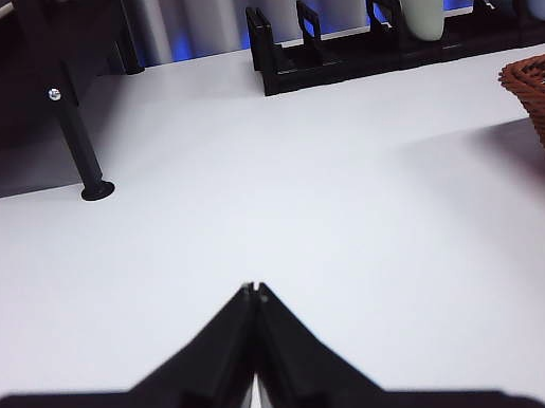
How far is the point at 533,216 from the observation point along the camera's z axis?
1.035 ft

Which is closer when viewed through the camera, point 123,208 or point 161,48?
point 123,208

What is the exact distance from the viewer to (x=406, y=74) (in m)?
0.55

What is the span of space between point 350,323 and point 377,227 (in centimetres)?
8.6

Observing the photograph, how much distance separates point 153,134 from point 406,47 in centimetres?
30.3

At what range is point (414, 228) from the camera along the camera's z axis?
1.052ft

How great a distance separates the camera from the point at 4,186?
447mm

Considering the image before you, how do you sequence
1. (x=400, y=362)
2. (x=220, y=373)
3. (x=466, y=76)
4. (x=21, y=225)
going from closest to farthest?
(x=220, y=373)
(x=400, y=362)
(x=21, y=225)
(x=466, y=76)

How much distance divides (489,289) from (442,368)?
2.41 inches

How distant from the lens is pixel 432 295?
0.27 m

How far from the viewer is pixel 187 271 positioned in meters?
0.31

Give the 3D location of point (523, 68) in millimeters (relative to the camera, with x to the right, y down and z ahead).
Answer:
(192, -104, 377)

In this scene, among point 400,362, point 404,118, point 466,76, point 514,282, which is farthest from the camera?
point 466,76

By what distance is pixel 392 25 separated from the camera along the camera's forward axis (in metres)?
0.56

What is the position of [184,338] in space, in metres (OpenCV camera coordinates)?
(-0.049, 0.075, 0.267)

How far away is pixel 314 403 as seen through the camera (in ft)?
0.21

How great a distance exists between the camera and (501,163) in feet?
1.23

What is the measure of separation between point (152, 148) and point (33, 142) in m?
0.15

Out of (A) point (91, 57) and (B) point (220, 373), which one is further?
(A) point (91, 57)

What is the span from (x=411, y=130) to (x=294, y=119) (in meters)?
0.12

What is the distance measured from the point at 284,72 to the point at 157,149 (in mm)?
182

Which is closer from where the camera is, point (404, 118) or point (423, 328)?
point (423, 328)

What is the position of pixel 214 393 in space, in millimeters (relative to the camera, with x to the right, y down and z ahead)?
(-9, 30, 76)
